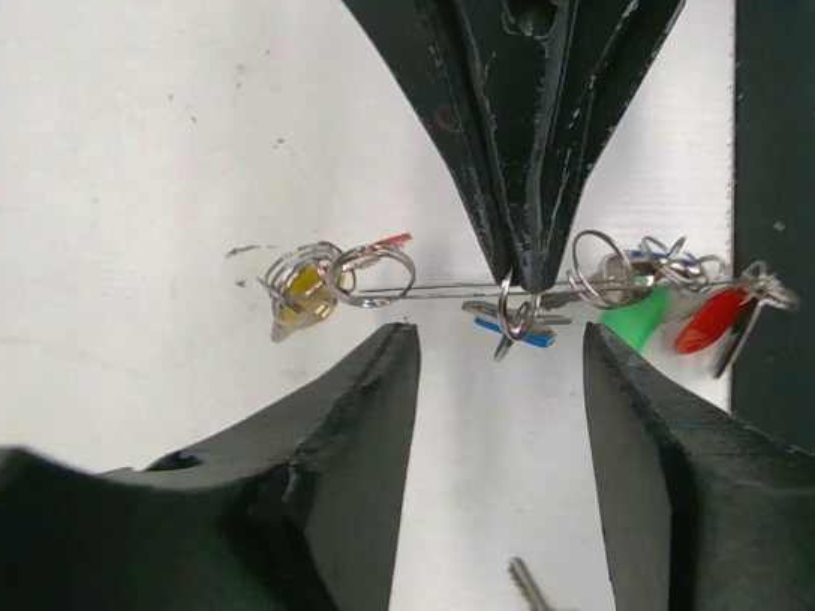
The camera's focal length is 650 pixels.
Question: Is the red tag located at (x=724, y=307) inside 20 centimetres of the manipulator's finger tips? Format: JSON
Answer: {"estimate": true}

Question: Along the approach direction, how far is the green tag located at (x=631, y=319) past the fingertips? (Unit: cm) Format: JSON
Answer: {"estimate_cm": 8.7}

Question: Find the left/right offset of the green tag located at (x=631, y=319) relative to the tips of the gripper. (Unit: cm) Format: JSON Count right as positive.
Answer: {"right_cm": 5.8}

